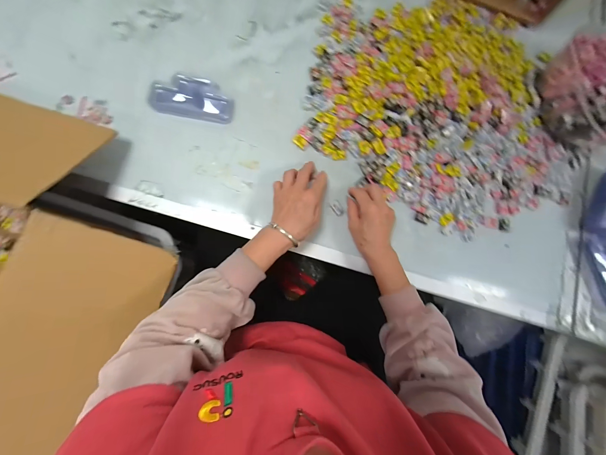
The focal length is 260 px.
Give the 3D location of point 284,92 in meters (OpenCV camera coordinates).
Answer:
(-0.035, -0.259, 0.491)

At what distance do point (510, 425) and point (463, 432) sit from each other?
0.65 m

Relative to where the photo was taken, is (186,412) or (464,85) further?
(464,85)

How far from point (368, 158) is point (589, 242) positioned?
0.45 metres

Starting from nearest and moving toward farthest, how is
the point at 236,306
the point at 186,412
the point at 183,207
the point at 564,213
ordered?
the point at 186,412 → the point at 236,306 → the point at 183,207 → the point at 564,213

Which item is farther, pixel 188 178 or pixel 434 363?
pixel 188 178

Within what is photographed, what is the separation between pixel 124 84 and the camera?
0.46m

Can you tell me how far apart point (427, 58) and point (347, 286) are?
1.742 feet

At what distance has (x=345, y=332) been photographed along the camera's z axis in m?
0.67

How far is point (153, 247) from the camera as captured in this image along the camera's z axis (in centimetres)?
37.3

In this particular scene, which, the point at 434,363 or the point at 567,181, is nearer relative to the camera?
the point at 434,363

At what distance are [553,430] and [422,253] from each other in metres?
0.55

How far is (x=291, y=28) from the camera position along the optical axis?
0.51m

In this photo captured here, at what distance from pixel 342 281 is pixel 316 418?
472 mm

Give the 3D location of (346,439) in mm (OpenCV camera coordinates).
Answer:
(37, 179, 215)

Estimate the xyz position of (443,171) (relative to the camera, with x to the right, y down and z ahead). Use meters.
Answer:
(0.254, -0.102, 0.464)

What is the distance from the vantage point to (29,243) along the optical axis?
311 millimetres

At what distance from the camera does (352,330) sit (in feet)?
2.18

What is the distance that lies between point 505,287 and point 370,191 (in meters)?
0.32

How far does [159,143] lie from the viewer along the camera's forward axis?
0.45m

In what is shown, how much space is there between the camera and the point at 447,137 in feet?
1.58

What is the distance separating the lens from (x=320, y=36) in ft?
1.67

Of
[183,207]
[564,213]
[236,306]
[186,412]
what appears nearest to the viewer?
[186,412]
